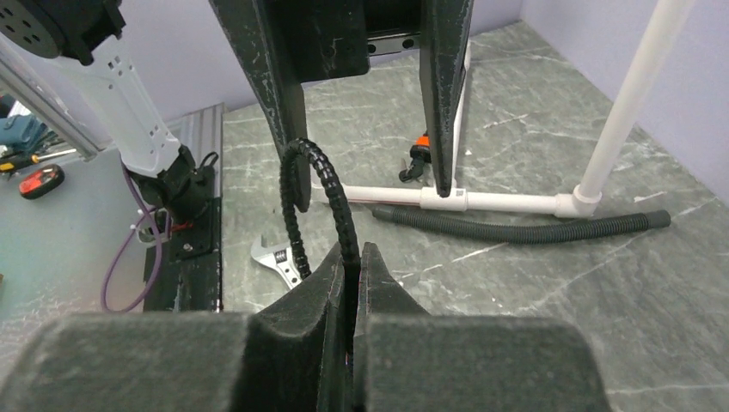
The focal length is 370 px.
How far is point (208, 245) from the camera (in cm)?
60.3
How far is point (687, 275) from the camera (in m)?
0.453
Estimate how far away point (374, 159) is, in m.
0.660
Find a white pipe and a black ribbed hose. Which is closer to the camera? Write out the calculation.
White pipe: at (628, 103), depth ≈ 36.6 cm
Black ribbed hose: at (609, 227), depth ≈ 48.9 cm
Compare the depths: 36.6 < 48.9
Answer: white pipe
